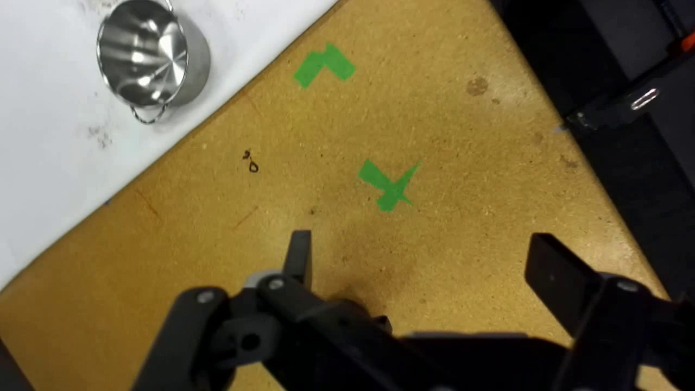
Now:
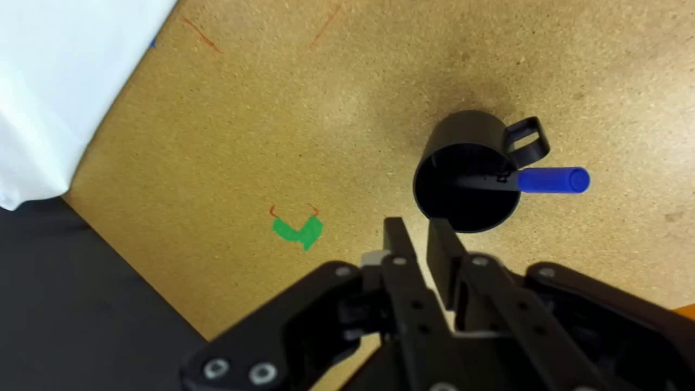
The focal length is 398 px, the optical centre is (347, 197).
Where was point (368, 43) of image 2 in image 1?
[276, 235]
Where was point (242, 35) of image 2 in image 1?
[181, 210]
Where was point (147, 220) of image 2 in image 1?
[61, 345]
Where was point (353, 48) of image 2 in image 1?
[265, 237]
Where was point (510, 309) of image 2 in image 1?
on the gripper
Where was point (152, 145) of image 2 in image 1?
[84, 279]
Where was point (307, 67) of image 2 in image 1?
[228, 243]
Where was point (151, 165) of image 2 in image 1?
[78, 296]
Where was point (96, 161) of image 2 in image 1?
[27, 284]
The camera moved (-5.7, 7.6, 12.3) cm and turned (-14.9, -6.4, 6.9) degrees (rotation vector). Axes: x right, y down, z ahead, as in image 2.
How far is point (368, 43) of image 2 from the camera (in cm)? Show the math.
In image 1: (276, 235)
Lens distortion: small
Corrected for the turn = (276, 235) rotated by (14.9, 6.4, -6.9) degrees = (320, 137)
Parallax in y = 137 - 43 = 94 px
Pixels from centre = 137 - 197 = -60 px
Depth = (focal length * move down - pixels from centre * move ahead) / parallax = (398 * 7.6 - (-60) * 12.3) / 94 = (3024.8 - (-738)) / 94 = 3762.8 / 94 = 40.0 cm
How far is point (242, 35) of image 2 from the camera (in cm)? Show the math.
In image 1: (181, 210)
Lens distortion: small
Corrected for the turn = (181, 210) rotated by (14.9, 6.4, -6.9) degrees = (225, 124)
Parallax in y = 124 - 35 = 89 px
Pixels from centre = 124 - 197 = -73 px
Depth = (focal length * move down - pixels from centre * move ahead) / parallax = (398 * 7.6 - (-73) * 12.3) / 89 = (3024.8 - (-897.9)) / 89 = 3922.7 / 89 = 44.1 cm
